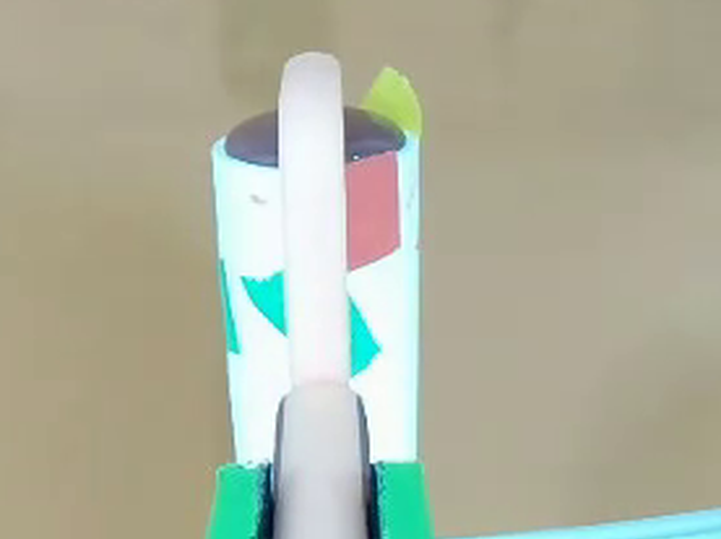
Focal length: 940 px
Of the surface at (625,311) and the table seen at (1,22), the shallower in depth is the table seen at (1,22).
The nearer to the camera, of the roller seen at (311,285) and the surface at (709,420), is the roller seen at (311,285).
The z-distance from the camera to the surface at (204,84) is forty centimetres.
